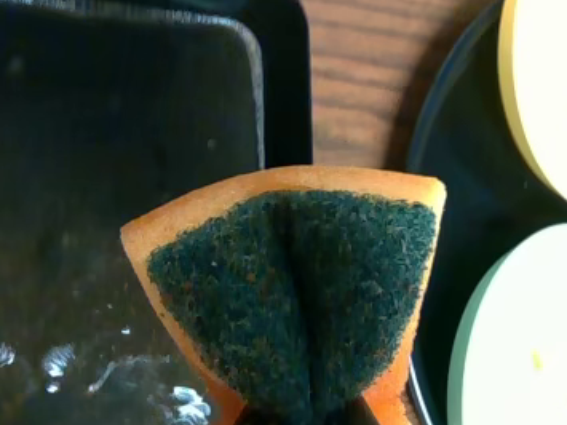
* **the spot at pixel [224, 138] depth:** 229 mm.
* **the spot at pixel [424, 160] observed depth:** 254 mm.
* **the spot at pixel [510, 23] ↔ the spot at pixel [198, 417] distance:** 235 mm.
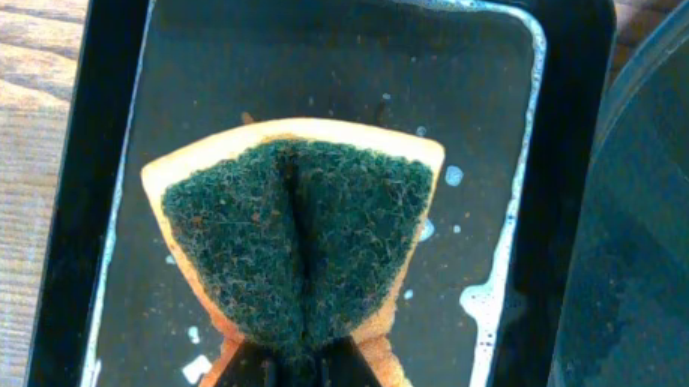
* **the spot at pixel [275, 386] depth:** 75 mm.
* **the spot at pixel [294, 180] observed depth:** 89 mm.
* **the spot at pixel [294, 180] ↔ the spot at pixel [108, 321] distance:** 159 mm.
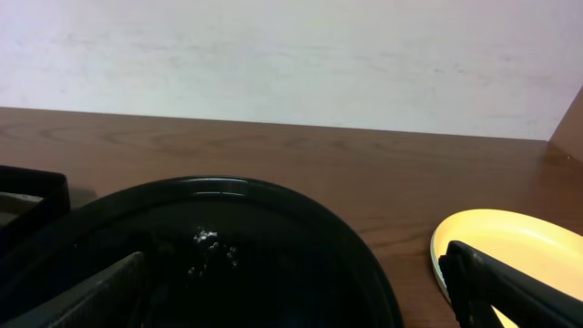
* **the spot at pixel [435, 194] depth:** 437 mm.
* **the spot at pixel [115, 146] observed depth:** 489 mm.
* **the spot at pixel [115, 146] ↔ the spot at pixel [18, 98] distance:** 295 mm.
